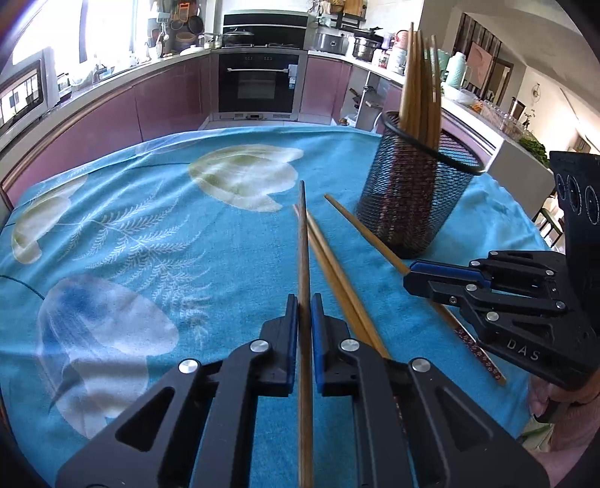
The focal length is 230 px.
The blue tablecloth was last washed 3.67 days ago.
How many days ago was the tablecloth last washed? It was last washed 3.67 days ago.
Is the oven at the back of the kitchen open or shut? The oven door is shut.
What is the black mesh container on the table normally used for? Holding utensils or pens
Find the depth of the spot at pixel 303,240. 16.8 centimetres
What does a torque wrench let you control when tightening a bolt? The amount of torque applied
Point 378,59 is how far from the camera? 130.4 centimetres
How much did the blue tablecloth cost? The photo doesn't show what the tablecloth cost, so I can't tell.
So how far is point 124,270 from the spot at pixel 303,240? 14.3 centimetres
